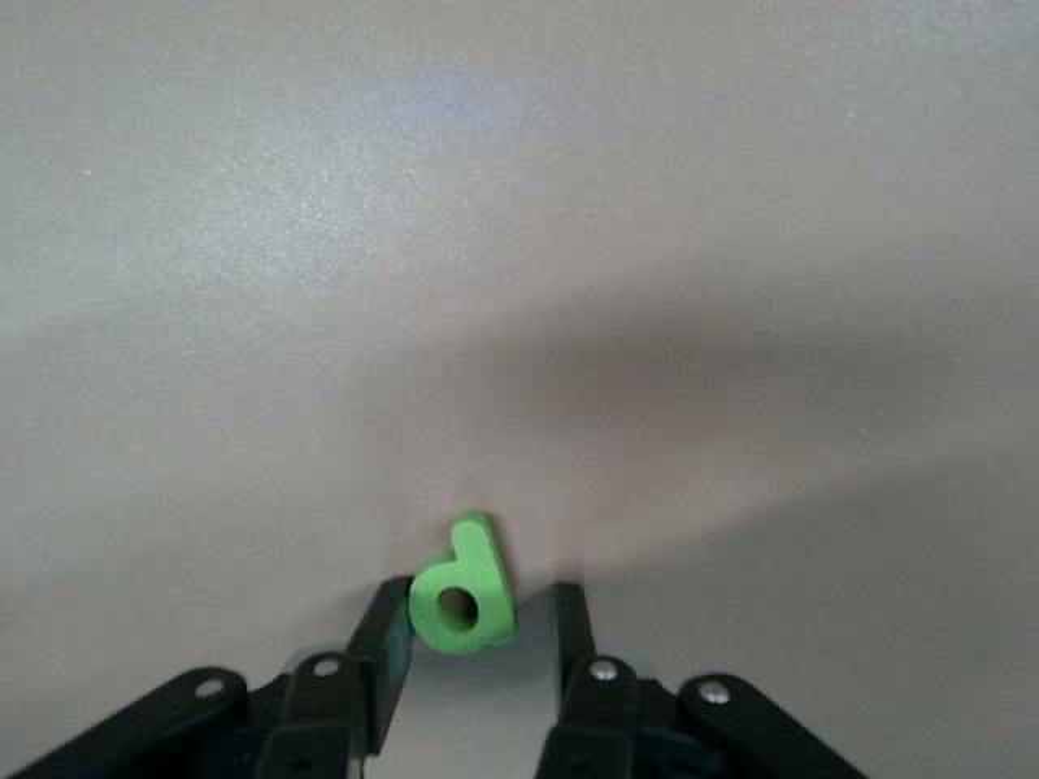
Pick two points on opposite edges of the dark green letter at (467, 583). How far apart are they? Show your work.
True size ≈ 2.5 cm
Endpoints: (407, 602), (505, 572)
Size in pixels = sqrt((505 - 407)^2 + (602 - 572)^2) = 102 px
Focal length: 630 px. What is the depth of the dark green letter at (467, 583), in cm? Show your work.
Distance from the camera = focal length * true size / size in pixels = 630 * 2.5 / 102 = 15.4 cm
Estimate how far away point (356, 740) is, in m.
0.11
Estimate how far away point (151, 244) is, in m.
0.15
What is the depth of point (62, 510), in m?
0.16
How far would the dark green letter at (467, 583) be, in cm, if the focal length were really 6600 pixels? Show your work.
Distance from the camera = focal length * true size / size in pixels = 6600 * 2.5 / 102 = 161.8 cm
